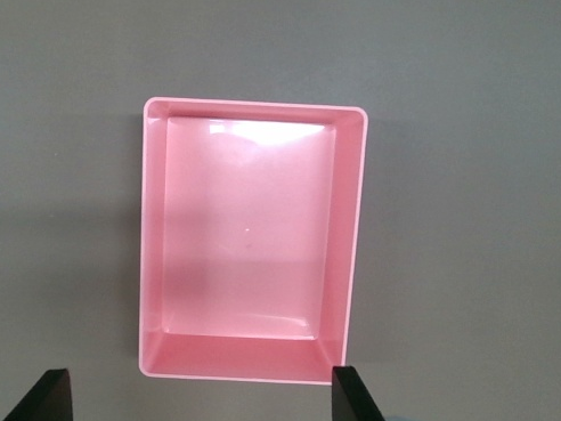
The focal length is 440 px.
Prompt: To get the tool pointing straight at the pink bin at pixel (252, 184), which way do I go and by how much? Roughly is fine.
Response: right by 0.04 m / up by 0.05 m

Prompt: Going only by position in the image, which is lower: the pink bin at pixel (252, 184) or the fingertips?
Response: the fingertips

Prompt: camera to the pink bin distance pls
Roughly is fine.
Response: 0.58 m

